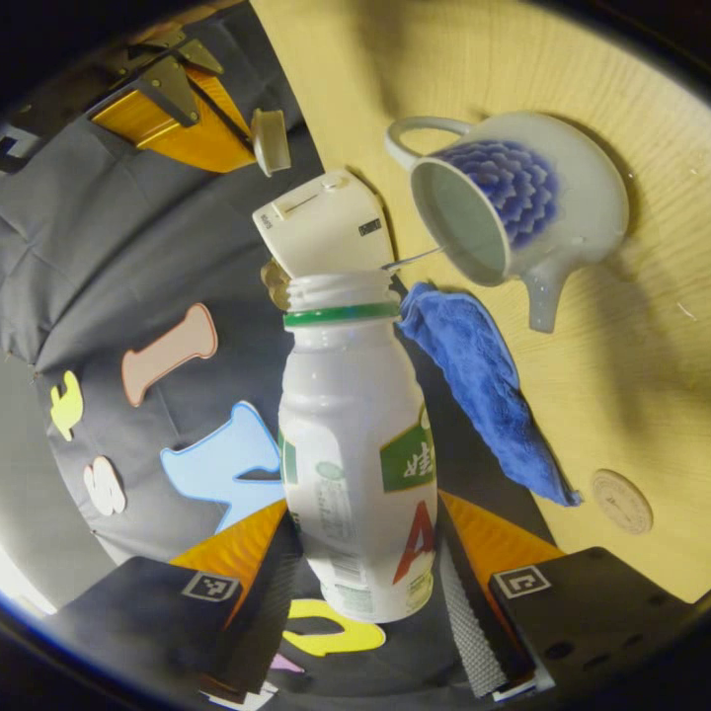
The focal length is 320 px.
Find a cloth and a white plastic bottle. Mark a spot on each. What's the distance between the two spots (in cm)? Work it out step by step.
Cloth: at (448, 324), depth: about 39.3 cm
White plastic bottle: at (355, 437), depth: about 8.9 cm
Offset across the image: about 14.1 cm
Depth offset = 39.3 - 8.9 = 30.4 cm
Total distance = sqrt(offset across the image^2 + depth offset^2) = sqrt(14.1^2 + 30.4^2) = 33.5 cm
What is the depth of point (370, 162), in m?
0.294
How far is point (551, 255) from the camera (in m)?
0.086
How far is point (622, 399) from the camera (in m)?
0.153
